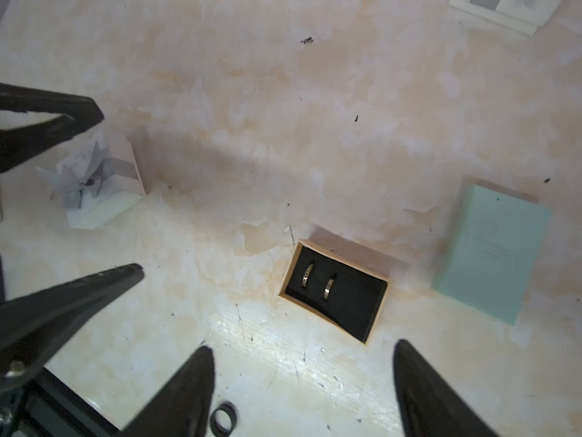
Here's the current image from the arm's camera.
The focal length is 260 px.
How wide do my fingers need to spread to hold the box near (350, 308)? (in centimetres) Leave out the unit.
4.9

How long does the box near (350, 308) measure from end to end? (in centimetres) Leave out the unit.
7.9

